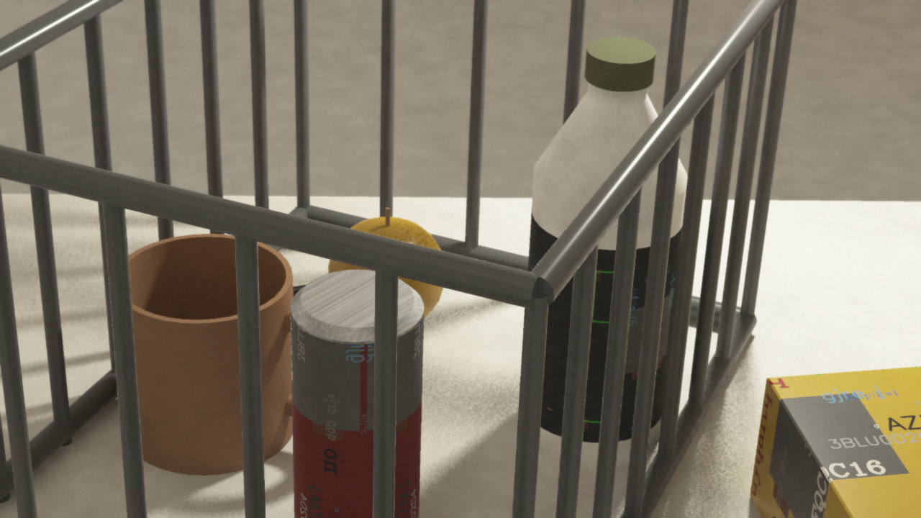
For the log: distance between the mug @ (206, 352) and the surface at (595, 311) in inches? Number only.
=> 6.9
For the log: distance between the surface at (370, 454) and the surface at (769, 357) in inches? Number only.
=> 11.6
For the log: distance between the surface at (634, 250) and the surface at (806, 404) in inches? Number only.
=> 5.9
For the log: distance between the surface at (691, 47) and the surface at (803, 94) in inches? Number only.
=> 9.7
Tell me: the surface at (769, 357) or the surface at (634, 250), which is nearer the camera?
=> surface at (634, 250)
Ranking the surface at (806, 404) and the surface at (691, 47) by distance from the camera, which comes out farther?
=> surface at (691, 47)
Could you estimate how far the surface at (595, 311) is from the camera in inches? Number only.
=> 30.4
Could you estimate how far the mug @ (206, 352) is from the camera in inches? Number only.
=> 30.2
